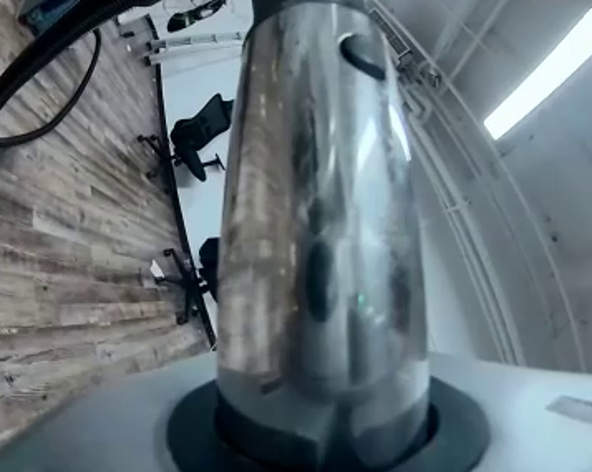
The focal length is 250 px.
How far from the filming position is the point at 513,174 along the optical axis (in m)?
2.023

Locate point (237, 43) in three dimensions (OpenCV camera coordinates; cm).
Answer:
(-85.0, -265.4, 289.2)

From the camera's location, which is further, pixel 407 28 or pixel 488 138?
pixel 407 28

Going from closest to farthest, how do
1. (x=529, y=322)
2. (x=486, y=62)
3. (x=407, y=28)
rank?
1. (x=486, y=62)
2. (x=529, y=322)
3. (x=407, y=28)

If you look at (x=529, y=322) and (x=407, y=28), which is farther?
(x=407, y=28)

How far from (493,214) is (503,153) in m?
0.672

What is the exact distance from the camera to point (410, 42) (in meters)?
2.014

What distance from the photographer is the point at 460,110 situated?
2.199 meters

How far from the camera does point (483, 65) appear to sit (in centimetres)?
177.0

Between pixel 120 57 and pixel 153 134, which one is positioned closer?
pixel 120 57

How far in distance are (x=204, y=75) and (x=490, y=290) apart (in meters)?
4.233

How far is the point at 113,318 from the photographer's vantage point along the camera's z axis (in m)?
1.116

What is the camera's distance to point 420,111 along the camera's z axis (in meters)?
2.289

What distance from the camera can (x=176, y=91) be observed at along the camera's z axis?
2.865 metres

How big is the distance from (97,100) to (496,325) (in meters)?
3.852

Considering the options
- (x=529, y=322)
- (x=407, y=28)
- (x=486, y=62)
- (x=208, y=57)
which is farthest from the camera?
(x=208, y=57)

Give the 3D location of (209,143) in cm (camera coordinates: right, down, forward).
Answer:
(-99.7, -104.7, 268.9)

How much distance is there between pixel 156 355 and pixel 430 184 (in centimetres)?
305.2

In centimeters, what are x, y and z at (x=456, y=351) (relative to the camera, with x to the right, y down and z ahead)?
(168.2, 127.7, 229.2)

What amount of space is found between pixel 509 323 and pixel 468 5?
2989 millimetres

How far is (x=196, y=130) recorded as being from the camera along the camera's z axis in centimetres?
230.6

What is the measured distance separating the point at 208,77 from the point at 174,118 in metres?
0.774

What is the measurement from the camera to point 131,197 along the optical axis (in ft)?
5.561
